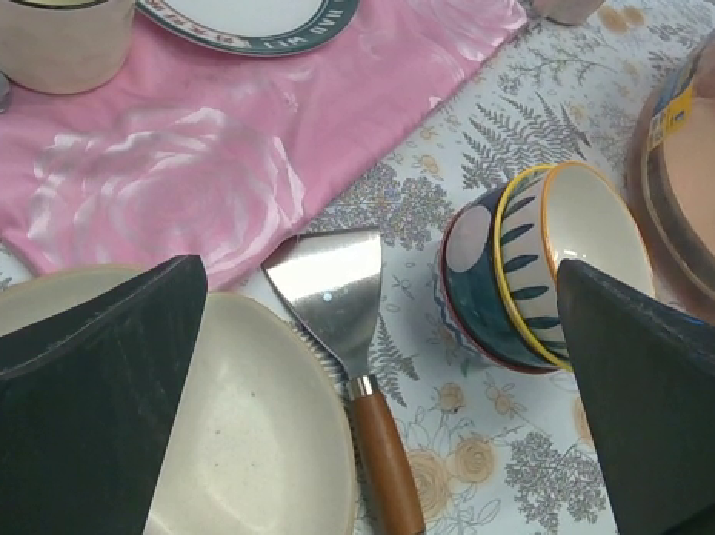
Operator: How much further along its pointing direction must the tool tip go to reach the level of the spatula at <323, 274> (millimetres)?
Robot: 128 millimetres
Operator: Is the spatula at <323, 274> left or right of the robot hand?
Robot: left
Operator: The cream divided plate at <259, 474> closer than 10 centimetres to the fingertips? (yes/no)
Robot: no
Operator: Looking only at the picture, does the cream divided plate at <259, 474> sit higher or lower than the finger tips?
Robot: lower
